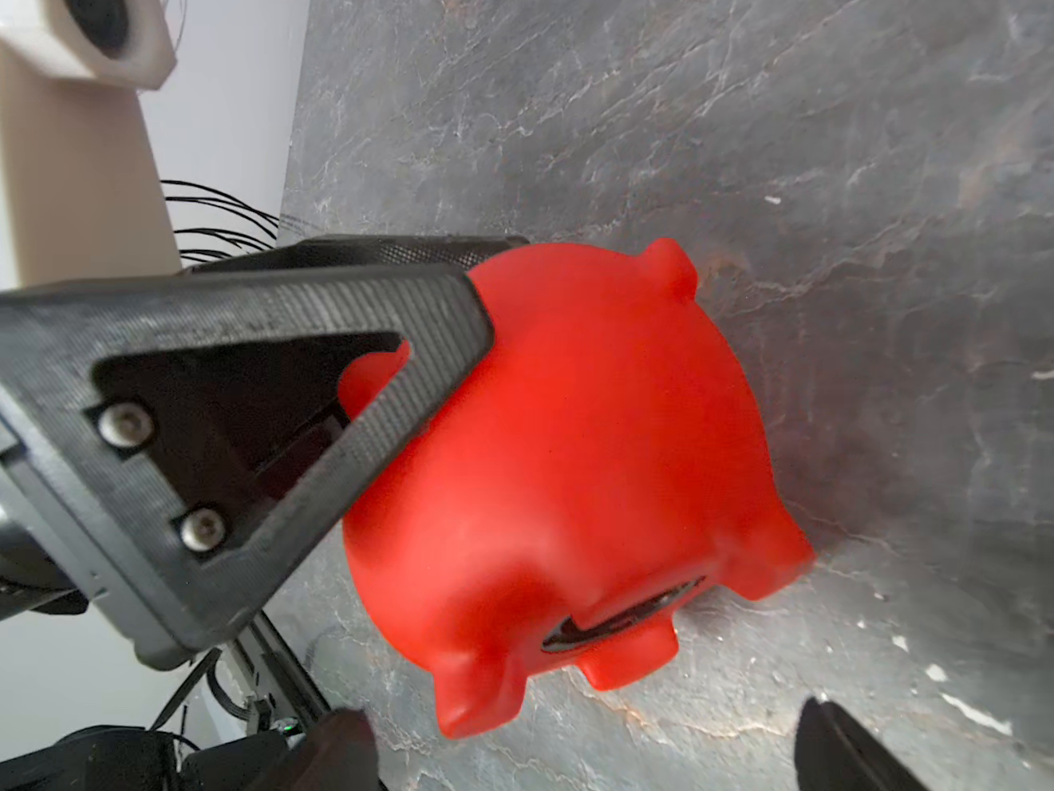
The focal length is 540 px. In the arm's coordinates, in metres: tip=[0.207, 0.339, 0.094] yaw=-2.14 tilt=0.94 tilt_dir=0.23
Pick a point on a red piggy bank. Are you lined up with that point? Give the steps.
Red piggy bank: at (576, 499)
Spot straight below the gripper: (790, 645)
Gap right in the image: about 0.000 m
Gap up in the image: about 0.038 m
Image right, in the arm's axes = (cos(yaw), sin(yaw)) = (cos(-2.14), sin(-2.14)) = (-0.539, -0.842)
Image up, in the arm's axes = (-sin(yaw), cos(yaw)) = (0.842, -0.539)
Move = gap right * image right + gap up * image up = 0.000 * (-0.539, -0.842) + 0.038 * (0.842, -0.539) = (0.032, -0.020) m
Goal = tip + move = (0.207, 0.339) + (0.032, -0.020) = (0.239, 0.319) m
Length of the move = sqrt(0.032^2 + (-0.020)^2) = 0.038 m
Lined up (within 0.02 m)? 0.038 >= 0.02, so no
